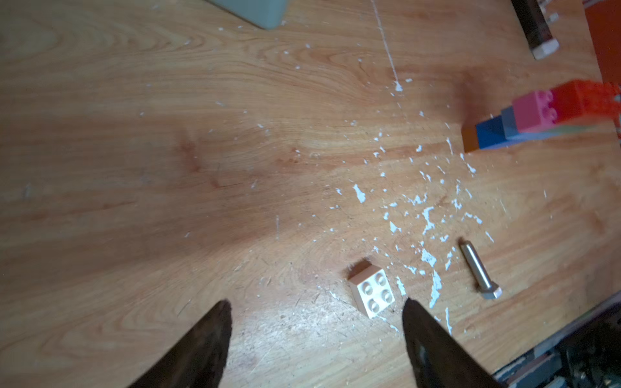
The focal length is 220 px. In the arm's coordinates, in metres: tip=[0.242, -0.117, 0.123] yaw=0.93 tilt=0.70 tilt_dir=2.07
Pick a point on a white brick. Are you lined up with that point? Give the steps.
White brick: at (371, 292)
Spot straight below the gripper: (273, 266)
Error right in the image ≈ 0.087 m
Error up in the image ≈ -0.023 m
Image right, in the arm's axes = (cos(yaw), sin(yaw)) = (cos(0.93), sin(0.93)) = (0.598, 0.802)
Image up, in the arm's axes = (-sin(yaw), cos(yaw)) = (-0.802, 0.598)
Move = error right × image right + error up × image up = 0.087 × (0.598, 0.802) + (-0.023) × (-0.802, 0.598) = (0.070, 0.056) m
Goal = tip + move = (0.242, -0.117) + (0.070, 0.056) = (0.312, -0.061) m
Distance to move = √(0.070² + 0.056²) = 0.090 m
Lined up (within 0.02 m)? 0.090 ≥ 0.02, so no
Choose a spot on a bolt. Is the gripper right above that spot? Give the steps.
Bolt: at (479, 269)
Spot straight below the gripper: (273, 266)
Error right in the image ≈ 0.242 m
Error up in the image ≈ -0.015 m
Image right, in the arm's axes = (cos(yaw), sin(yaw)) = (cos(0.93), sin(0.93)) = (0.598, 0.802)
Image up, in the arm's axes = (-sin(yaw), cos(yaw)) = (-0.802, 0.598)
Move = error right × image right + error up × image up = 0.242 × (0.598, 0.802) + (-0.015) × (-0.802, 0.598) = (0.157, 0.185) m
Goal = tip + move = (0.242, -0.117) + (0.157, 0.185) = (0.399, 0.068) m
Distance to move = √(0.157² + 0.185²) = 0.243 m
Lined up (within 0.02 m)? 0.243 ≥ 0.02, so no
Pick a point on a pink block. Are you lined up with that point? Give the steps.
Pink block: at (545, 117)
Spot straight below the gripper: (273, 266)
Error right in the image ≈ 0.228 m
Error up in the image ≈ 0.125 m
Image right, in the arm's axes = (cos(yaw), sin(yaw)) = (cos(0.93), sin(0.93)) = (0.598, 0.802)
Image up, in the arm's axes = (-sin(yaw), cos(yaw)) = (-0.802, 0.598)
Move = error right × image right + error up × image up = 0.228 × (0.598, 0.802) + 0.125 × (-0.802, 0.598) = (0.036, 0.258) m
Goal = tip + move = (0.242, -0.117) + (0.036, 0.258) = (0.278, 0.141) m
Distance to move = √(0.036² + 0.258²) = 0.260 m
Lined up (within 0.02 m)? 0.260 ≥ 0.02, so no
